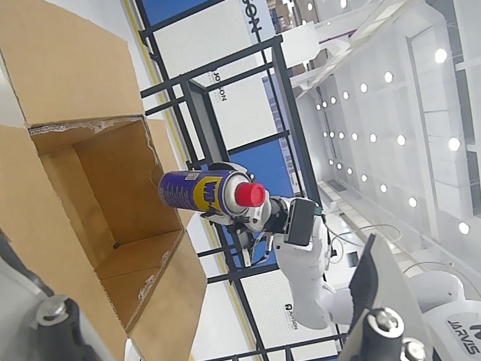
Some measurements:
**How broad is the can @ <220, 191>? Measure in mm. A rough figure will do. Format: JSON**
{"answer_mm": 58}

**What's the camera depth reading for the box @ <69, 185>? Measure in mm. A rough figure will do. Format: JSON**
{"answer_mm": 517}

